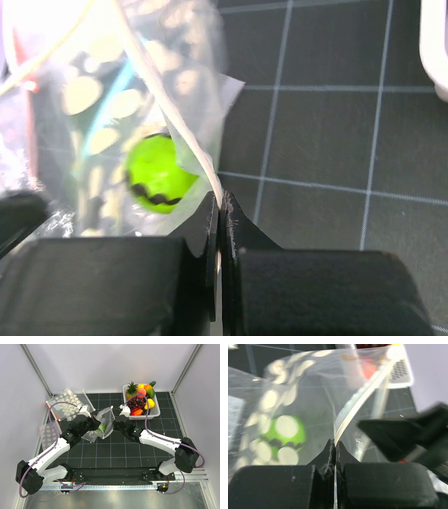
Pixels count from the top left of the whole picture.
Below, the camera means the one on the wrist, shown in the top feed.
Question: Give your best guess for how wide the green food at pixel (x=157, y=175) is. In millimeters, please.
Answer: I'd say 53 millimeters.

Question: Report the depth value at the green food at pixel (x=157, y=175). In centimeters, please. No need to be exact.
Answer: Roughly 25 centimeters.

